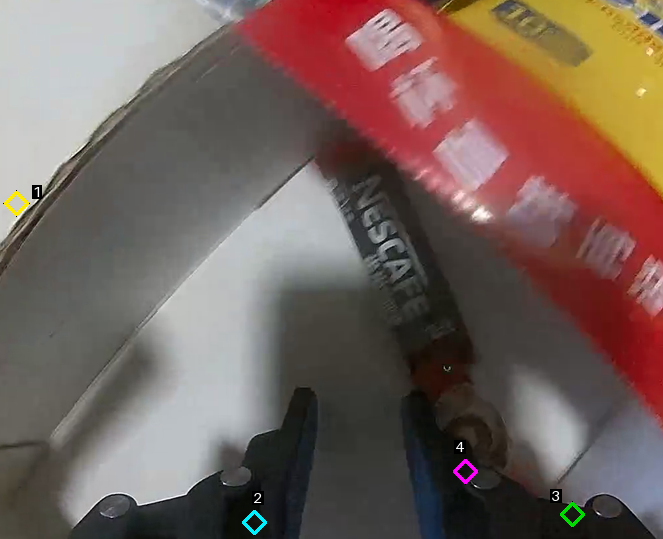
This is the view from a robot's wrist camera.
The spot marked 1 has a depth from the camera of 7 inches.
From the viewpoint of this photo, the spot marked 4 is 3 inches away.
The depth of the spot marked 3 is 2 inches.
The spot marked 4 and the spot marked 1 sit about 10 inches from each other.
